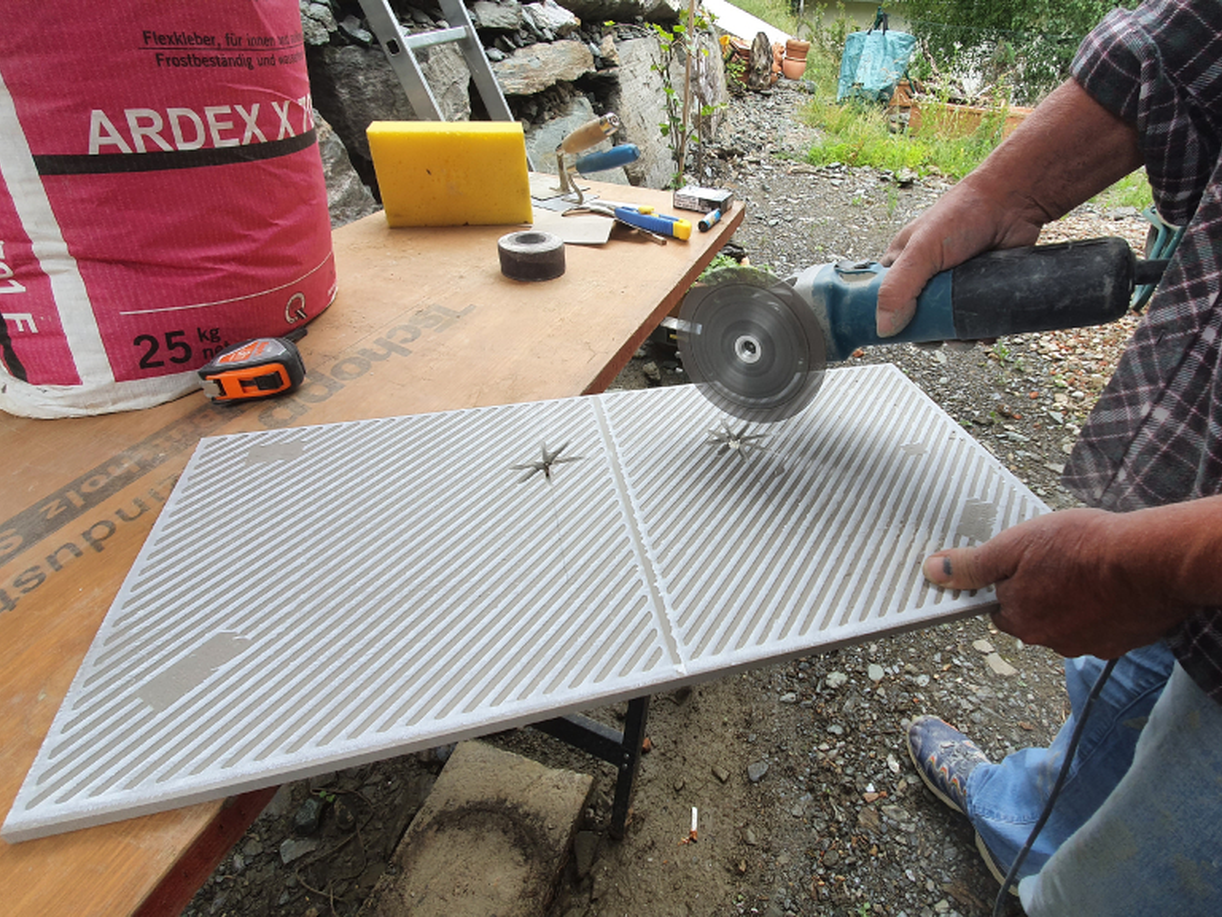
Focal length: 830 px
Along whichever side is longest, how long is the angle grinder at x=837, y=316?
approx. 353 mm
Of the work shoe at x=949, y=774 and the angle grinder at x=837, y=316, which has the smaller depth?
the angle grinder
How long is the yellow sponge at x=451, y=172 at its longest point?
approx. 170 mm
